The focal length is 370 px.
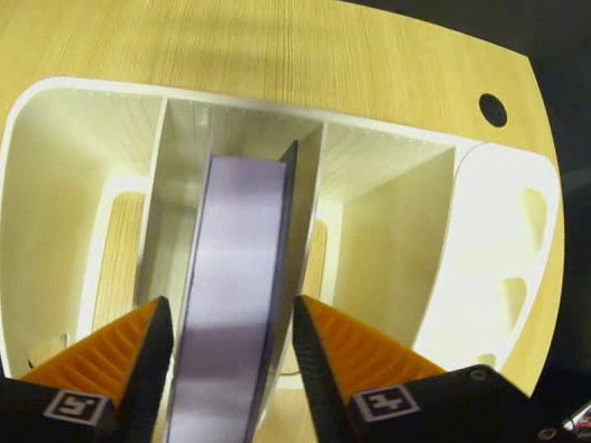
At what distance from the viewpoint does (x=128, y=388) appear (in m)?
0.084

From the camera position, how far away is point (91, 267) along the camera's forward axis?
0.287 m

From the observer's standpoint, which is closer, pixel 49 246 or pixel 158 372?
pixel 158 372

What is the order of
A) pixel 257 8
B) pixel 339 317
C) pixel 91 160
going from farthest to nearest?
pixel 257 8 → pixel 91 160 → pixel 339 317

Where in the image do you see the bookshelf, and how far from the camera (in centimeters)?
[62, 199], 21.7 centimeters

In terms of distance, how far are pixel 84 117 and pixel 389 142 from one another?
0.175 m

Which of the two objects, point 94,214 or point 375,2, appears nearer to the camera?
point 94,214

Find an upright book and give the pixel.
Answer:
[232,255]

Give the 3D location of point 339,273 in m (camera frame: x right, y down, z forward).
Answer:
(0.042, 0.056, 0.339)

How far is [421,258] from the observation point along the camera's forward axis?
21.6 cm

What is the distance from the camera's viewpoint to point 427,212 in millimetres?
215

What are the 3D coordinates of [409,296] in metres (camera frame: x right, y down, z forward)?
(0.074, 0.056, 0.219)

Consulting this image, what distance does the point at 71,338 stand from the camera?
0.267 meters

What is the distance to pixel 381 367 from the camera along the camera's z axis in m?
0.104

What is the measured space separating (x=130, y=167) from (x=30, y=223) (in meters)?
0.115

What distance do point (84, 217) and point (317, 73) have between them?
286mm

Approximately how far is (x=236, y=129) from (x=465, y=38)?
43.7 centimetres

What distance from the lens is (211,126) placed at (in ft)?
0.584

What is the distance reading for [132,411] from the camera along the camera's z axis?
0.253 ft
